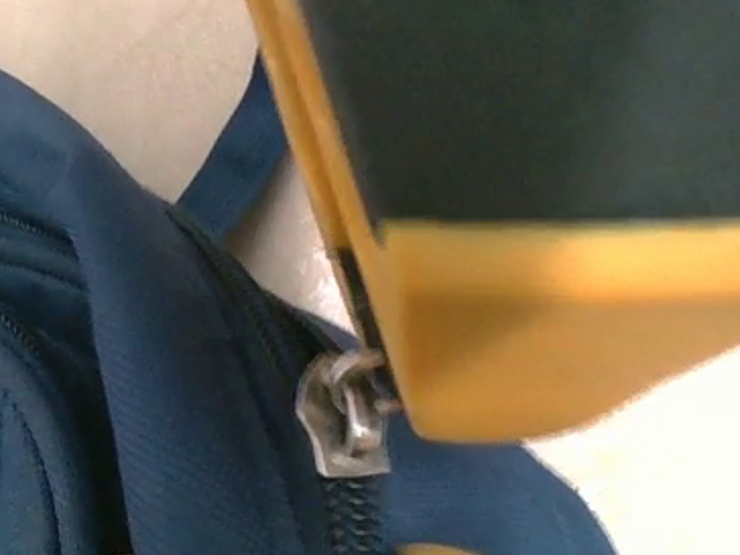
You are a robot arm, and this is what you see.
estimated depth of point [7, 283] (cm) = 13.0
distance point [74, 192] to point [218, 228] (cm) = 11.6
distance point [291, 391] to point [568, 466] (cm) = 12.8
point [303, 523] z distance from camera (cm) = 8.1
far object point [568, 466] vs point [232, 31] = point [232, 31]
